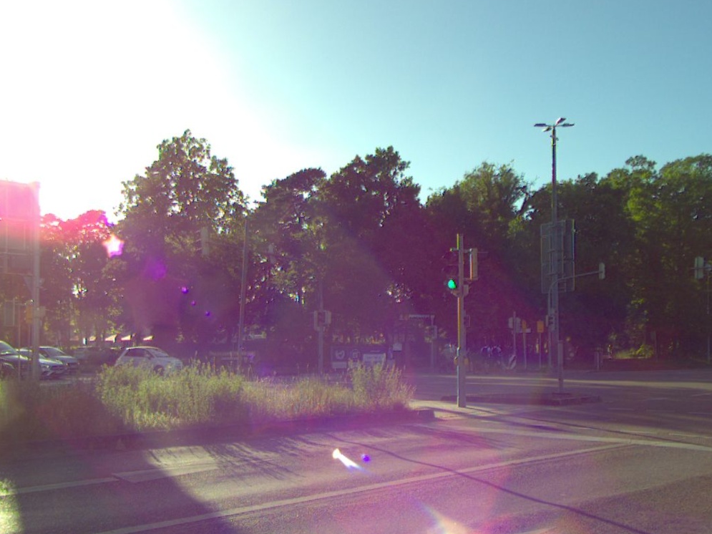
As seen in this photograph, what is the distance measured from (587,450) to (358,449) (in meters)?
2.83

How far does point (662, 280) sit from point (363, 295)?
33.7 meters

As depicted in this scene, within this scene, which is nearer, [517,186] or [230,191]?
[230,191]

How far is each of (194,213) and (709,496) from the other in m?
47.6

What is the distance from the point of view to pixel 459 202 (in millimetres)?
60599

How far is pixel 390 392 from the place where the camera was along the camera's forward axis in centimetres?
1264

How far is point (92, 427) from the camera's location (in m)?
8.47

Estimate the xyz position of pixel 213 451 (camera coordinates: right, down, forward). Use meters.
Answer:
(-1.71, 2.12, 8.20)

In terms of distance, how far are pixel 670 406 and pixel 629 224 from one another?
197 ft

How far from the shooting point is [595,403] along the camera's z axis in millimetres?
15721

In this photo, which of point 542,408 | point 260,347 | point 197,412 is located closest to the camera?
point 197,412

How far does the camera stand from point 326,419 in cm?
1121

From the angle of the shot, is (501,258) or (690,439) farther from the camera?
(501,258)

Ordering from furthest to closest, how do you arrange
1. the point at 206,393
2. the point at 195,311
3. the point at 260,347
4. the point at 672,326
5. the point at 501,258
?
the point at 672,326
the point at 260,347
the point at 501,258
the point at 195,311
the point at 206,393

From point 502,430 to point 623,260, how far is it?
210ft

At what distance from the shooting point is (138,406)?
990 centimetres

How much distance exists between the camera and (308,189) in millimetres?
77543

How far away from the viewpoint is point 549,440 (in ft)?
32.6

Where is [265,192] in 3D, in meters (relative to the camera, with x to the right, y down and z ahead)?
(-10.31, -7.92, 79.08)

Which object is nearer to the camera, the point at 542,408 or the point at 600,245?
the point at 542,408

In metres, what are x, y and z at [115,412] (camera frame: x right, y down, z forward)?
(-3.33, 1.93, 9.28)

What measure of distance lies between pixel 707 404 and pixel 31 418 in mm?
13800

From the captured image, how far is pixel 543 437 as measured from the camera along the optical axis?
398 inches
